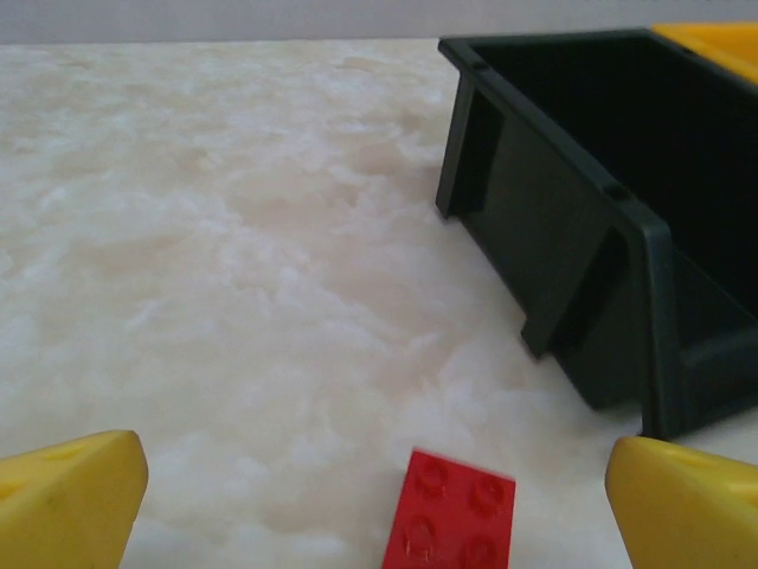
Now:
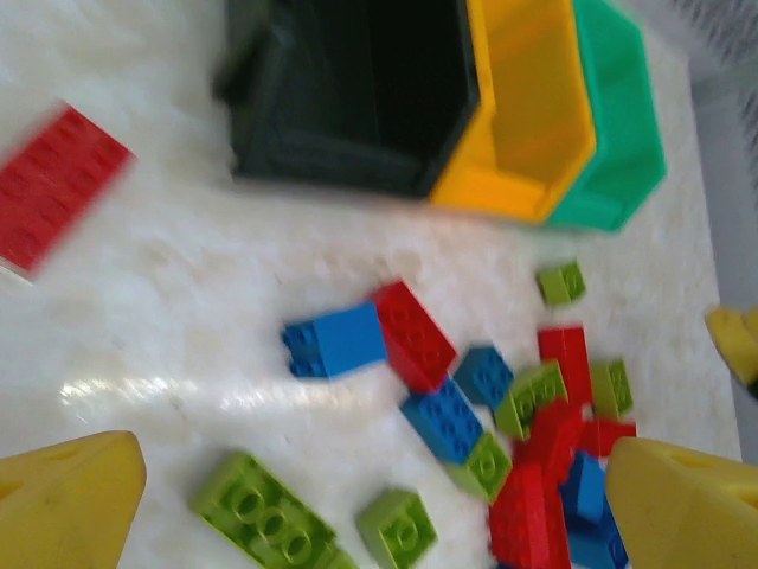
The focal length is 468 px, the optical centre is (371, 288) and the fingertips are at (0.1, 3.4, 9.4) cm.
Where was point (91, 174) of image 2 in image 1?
[489, 541]
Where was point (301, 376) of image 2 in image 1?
out of view
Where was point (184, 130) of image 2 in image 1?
[525, 411]
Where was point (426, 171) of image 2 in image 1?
out of view
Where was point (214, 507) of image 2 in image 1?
out of view
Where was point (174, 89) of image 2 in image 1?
[493, 369]
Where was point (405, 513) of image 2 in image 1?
out of view
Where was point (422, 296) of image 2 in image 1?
out of view
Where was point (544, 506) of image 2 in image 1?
out of view
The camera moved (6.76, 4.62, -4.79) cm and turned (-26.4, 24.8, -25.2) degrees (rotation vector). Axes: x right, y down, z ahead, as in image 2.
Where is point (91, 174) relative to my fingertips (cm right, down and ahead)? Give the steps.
In image 1: (489, 541)
Lens distortion: small
Without the rotation = (489, 541) rotated by (26.4, -24.8, 25.2) degrees = (221, 290)
Shift in x = 221 - 91 = 130 px
Pixels from centre = 221 - 371 = -150 px
Depth = (focal length × move right - pixels from centre × move ahead) / shift = (468 × 6.76 - (-150) × (-4.79)) / 130 = (3163.68 - 718.5) / 130 = 2445.18 / 130 = 18.8 cm
Right of the camera ≈ -11.4 cm
Down from the camera ≈ -4.6 cm
From the fingertips = (right, down, depth) - fingertips = (-11.4, -4.6, 18.8) - (0.1, 3.4, 9.4) = (-11.5, -8.0, 9.4) cm
Between the fingers? no
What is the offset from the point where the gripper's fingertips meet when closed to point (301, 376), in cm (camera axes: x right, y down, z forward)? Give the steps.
In image 1: out of view, so can't triangulate
Depth ≈ 24.0 cm
Right of the camera = (x - centre x) × depth / focal length = (301 - 371) × 24.0 / 468 = -3.6 cm
Down from the camera = (y - centre y) × depth / focal length = (376 - 288) × 24.0 / 468 = 4.5 cm
From the fingertips = (right, down, depth) - fingertips = (-3.6, 4.5, 24.0) - (0.1, 3.4, 9.4) = (-3.7, 1.1, 14.6) cm
Between the fingers? no
